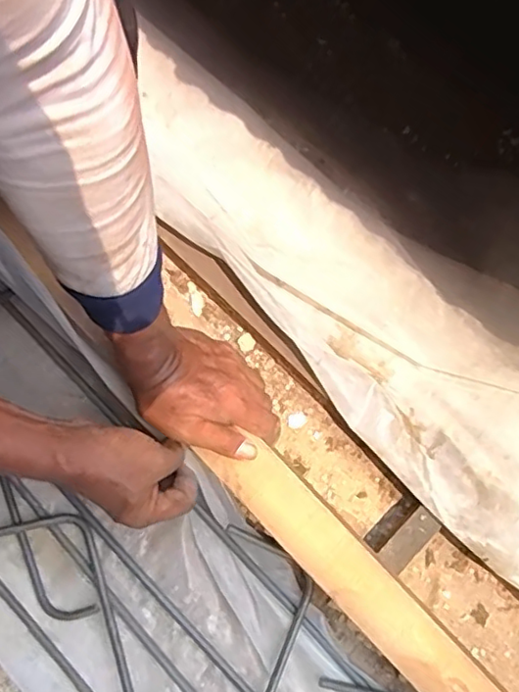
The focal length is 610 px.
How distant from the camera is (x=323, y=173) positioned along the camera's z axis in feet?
3.040

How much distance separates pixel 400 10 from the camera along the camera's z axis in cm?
100.3

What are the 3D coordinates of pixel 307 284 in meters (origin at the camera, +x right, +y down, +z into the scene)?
(0.071, -0.089, 0.894)

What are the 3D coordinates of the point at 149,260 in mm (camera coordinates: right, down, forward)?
(-77, -59, 428)

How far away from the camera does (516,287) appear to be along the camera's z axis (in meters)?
0.864

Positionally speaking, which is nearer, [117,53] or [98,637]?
[117,53]

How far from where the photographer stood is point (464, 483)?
78.1 centimetres

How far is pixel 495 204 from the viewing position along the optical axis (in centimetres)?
91.3

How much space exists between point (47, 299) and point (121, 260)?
7.91 inches

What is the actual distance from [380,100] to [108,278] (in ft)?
2.576

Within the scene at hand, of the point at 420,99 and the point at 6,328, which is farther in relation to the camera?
the point at 420,99

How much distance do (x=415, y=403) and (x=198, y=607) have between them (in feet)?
1.384

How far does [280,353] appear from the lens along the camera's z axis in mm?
846

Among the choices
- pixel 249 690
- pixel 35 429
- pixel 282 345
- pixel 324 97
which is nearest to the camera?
pixel 35 429

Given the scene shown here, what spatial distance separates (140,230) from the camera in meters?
0.404

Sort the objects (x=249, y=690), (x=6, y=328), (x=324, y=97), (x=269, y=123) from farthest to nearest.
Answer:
(x=324, y=97) > (x=269, y=123) > (x=6, y=328) > (x=249, y=690)

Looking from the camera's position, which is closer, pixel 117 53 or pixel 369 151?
pixel 117 53

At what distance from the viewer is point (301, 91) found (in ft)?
3.500

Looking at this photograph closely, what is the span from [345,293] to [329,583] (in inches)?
18.11

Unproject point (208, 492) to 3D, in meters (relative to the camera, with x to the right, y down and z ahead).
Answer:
(-0.050, 0.142, 0.584)

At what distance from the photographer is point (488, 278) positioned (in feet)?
2.890

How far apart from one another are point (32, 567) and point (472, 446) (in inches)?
21.72

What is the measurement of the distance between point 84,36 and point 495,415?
0.677 meters
